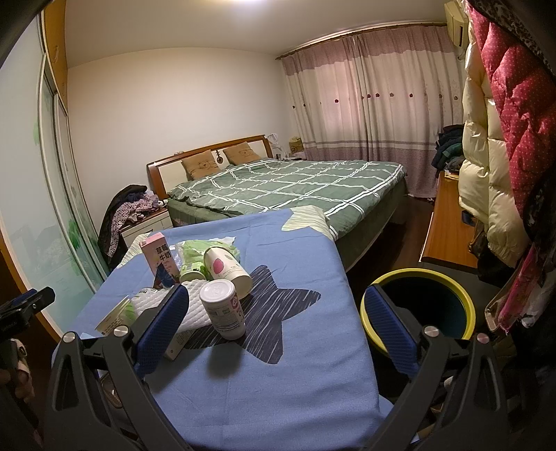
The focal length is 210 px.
How far from the camera would you say point (x=366, y=139) is (centimetres)? Format: JSON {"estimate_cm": 282}
Does the gap between the lens and point (x=189, y=196) exceed 90cm? Format: JSON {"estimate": true}
From point (x=424, y=258), how far is point (x=402, y=150) (centimetres)? Format: JSON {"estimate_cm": 251}
camera distance: point (x=424, y=258) less than point (x=290, y=115)? Format: JSON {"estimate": true}
